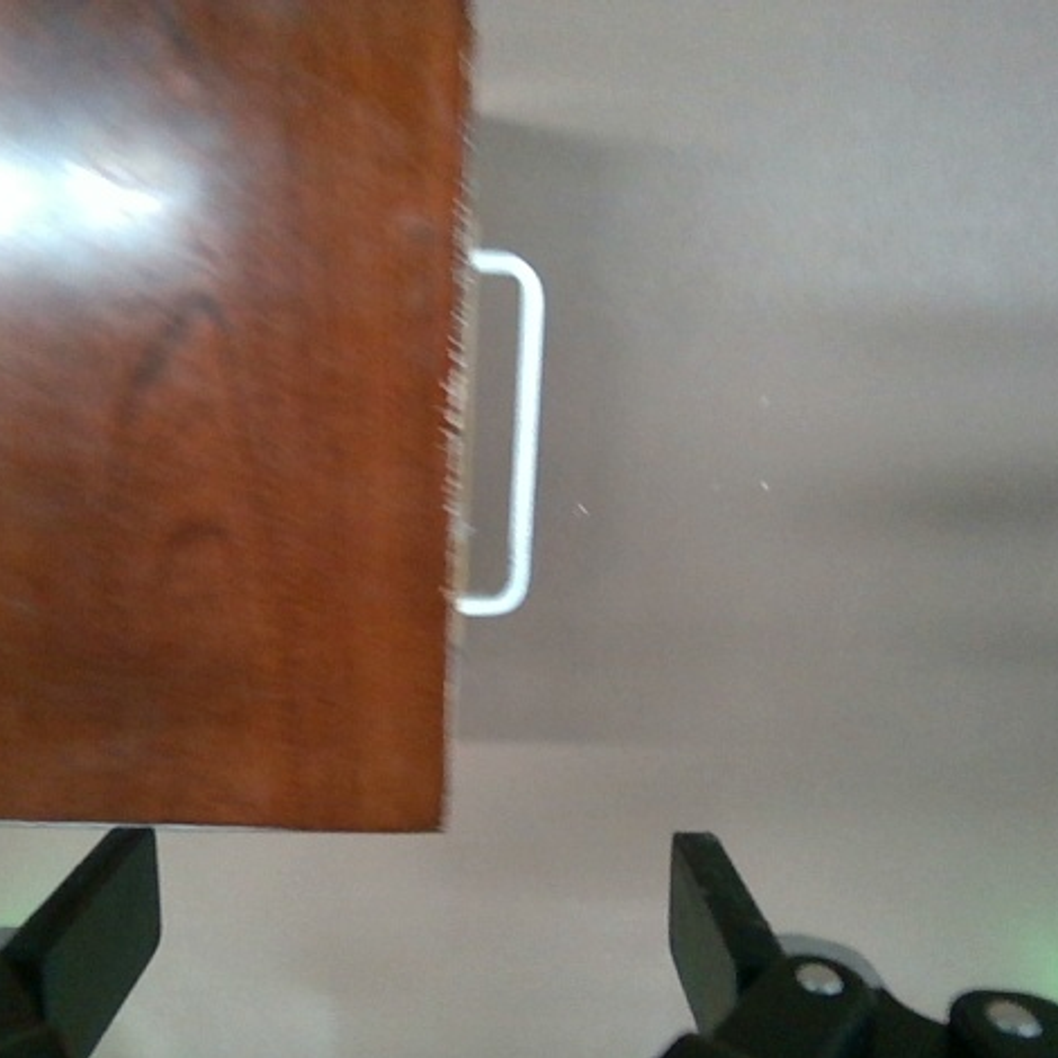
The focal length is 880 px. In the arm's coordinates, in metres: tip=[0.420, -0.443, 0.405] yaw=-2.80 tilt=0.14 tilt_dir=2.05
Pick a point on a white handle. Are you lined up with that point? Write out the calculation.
White handle: at (503, 264)
Going straight down, the gripper lands at: (433, 593)
Error right in the picture ≈ 0.043 m
Error up in the picture ≈ 0.149 m
Picture right, in the arm's axes = (cos(yaw), sin(yaw)) = (cos(-2.80), sin(-2.80)) = (-0.942, -0.335)
Picture up, in the arm's axes = (-sin(yaw), cos(yaw)) = (0.335, -0.942)
Move = error right × picture right + error up × picture up = 0.043 × (-0.942, -0.335) + 0.149 × (0.335, -0.942) = (0.009, -0.155) m
New position = tip + move = (0.420, -0.443) + (0.009, -0.155) = (0.429, -0.598) m
Distance to move = √(0.009² + (-0.155)²) = 0.155 m
Lined up (within 0.02 m)? 0.155 ≥ 0.02, so no
